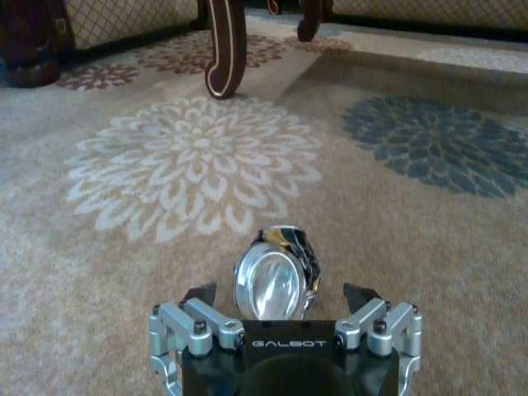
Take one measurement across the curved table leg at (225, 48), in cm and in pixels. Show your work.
True size ≈ 7.9 cm
Edge pixels: (213, 48), (246, 50)
Size in pixels = sqrt((246 - 213)^2 + (50 - 48)^2) = 33 px
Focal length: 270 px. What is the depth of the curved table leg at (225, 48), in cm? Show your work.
Depth = focal length * true size / size in pixels = 270 * 7.9 / 33 = 64.6 cm
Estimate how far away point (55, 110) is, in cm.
61.9
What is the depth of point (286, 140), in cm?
52.1
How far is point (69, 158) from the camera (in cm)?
46.7
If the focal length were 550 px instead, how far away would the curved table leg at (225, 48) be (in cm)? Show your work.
Depth = focal length * true size / size in pixels = 550 * 7.9 / 33 = 131.7 cm
